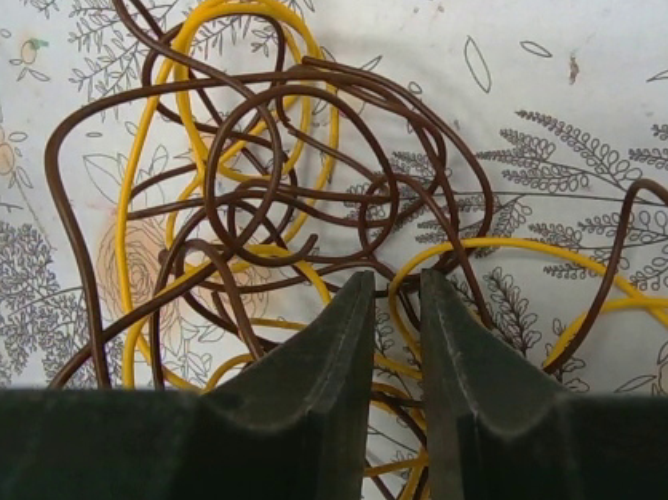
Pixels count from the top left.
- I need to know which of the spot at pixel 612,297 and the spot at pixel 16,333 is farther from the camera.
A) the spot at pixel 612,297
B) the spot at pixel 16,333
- B
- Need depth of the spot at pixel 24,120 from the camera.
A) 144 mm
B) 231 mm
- B
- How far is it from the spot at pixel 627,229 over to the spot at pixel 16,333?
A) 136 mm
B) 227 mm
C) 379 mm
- B
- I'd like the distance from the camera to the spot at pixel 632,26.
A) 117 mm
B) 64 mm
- A
